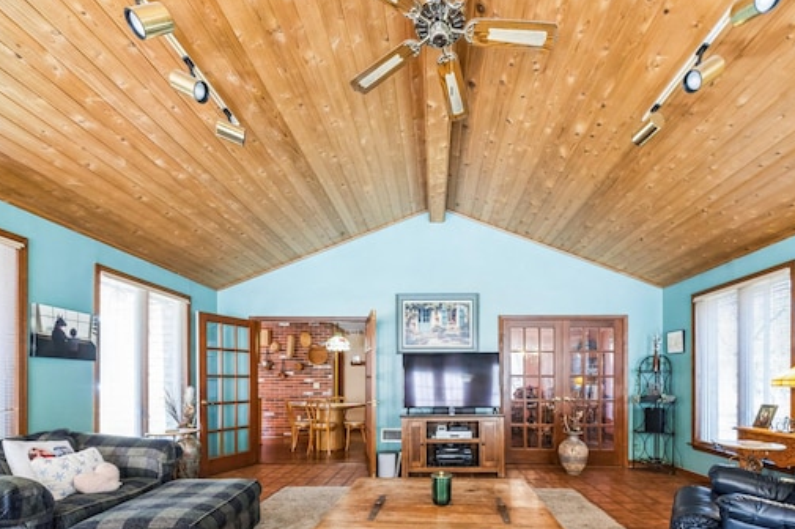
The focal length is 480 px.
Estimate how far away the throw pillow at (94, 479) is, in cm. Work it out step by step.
Opposite edges: (73, 482), (120, 474)
Physical size ≈ 29.2 cm
Size in pixels = √((120 - 73)² + (482 - 474)²) = 48 px
Depth = focal length × physical size / size in pixels = 480 × 29.2 / 48 = 292.0 cm
